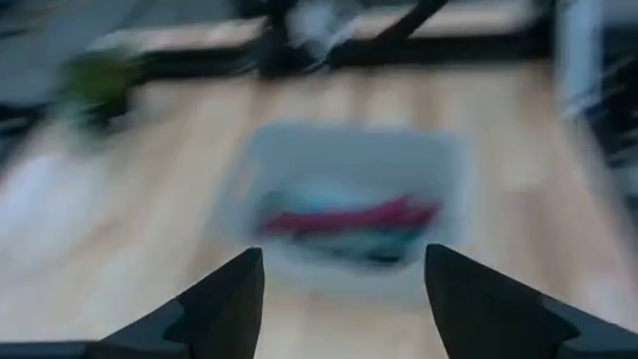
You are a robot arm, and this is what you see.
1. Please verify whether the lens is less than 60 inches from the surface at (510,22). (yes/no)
yes
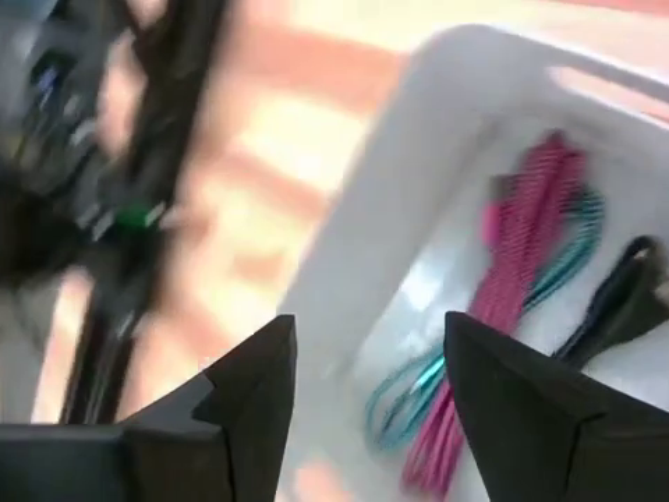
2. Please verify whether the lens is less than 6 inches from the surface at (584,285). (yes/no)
no
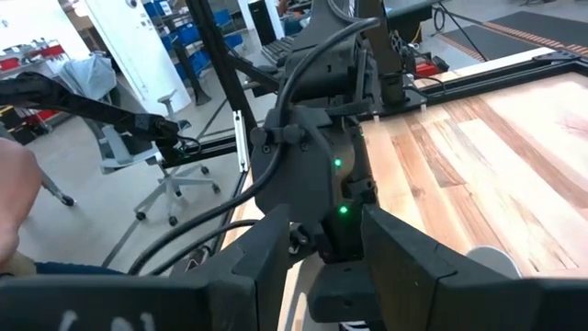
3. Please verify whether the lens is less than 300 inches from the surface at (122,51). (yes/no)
yes
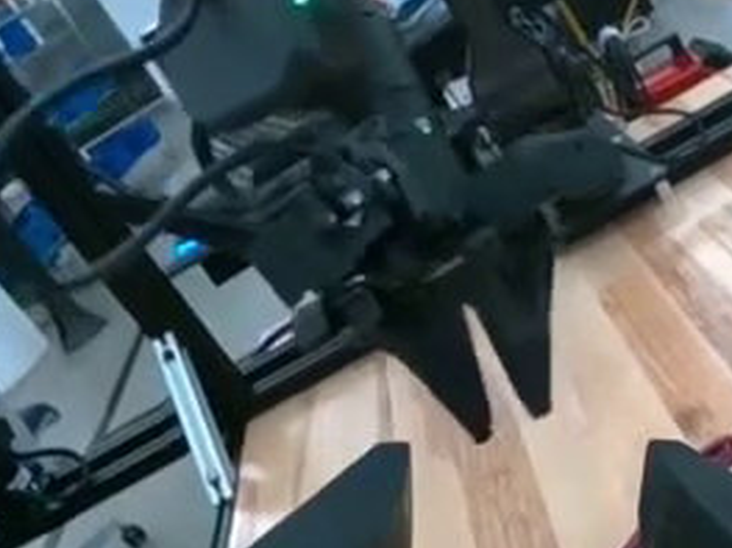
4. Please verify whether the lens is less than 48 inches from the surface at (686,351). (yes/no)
yes
